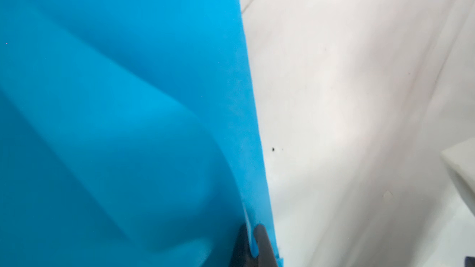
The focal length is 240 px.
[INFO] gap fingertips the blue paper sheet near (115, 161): 2.3 inches
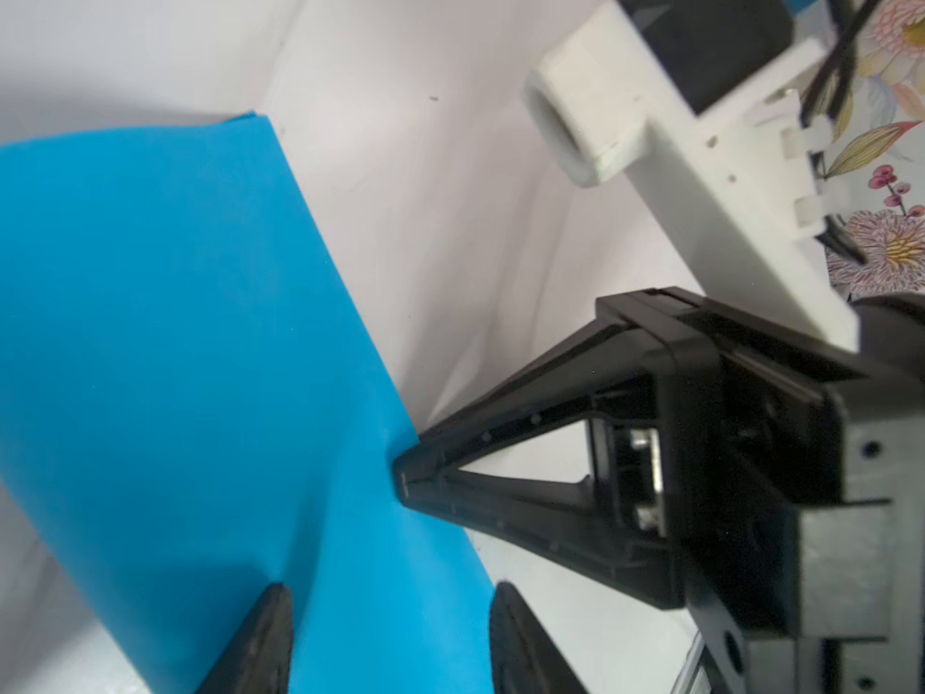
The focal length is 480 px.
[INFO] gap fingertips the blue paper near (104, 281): 3.4 inches
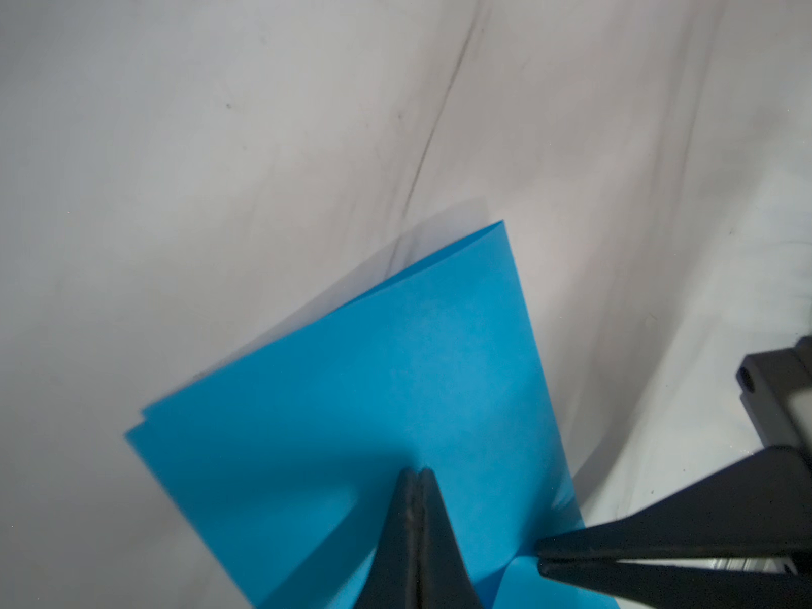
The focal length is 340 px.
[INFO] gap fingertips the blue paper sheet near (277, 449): 1.5 inches
